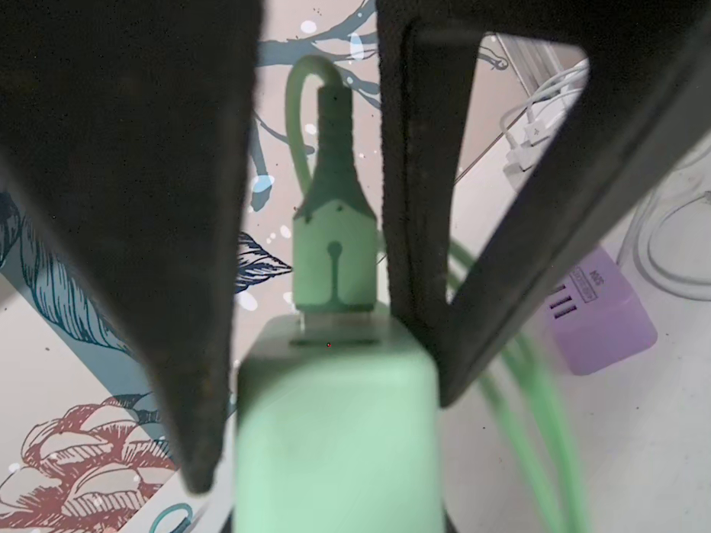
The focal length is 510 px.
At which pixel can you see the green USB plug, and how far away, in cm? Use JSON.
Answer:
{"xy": [334, 252], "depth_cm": 8.3}

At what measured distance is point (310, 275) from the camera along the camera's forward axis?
0.275ft

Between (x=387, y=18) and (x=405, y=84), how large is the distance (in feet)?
0.04

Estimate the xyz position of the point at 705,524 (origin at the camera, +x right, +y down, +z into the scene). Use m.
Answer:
(0.135, 0.092, 0.213)

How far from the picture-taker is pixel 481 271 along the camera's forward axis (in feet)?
0.26

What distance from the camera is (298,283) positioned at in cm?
8.5

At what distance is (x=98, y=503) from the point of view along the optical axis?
520mm

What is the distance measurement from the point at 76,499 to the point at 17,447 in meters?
0.07

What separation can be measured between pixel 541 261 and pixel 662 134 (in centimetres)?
2.0

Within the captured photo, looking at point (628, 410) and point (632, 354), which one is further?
point (632, 354)

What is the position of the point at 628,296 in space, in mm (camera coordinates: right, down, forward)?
(144, 13, 281)

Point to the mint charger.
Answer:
(338, 491)

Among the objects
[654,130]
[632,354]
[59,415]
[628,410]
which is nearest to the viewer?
[654,130]

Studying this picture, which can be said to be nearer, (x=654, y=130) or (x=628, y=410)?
(x=654, y=130)

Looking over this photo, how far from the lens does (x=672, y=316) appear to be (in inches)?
11.62

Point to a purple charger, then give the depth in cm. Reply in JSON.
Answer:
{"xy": [599, 316], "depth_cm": 28.4}

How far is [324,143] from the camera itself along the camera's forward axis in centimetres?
8.7

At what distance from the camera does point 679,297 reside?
11.90 inches

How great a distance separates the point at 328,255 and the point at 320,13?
58.8 centimetres

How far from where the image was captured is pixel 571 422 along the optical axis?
28.4 centimetres
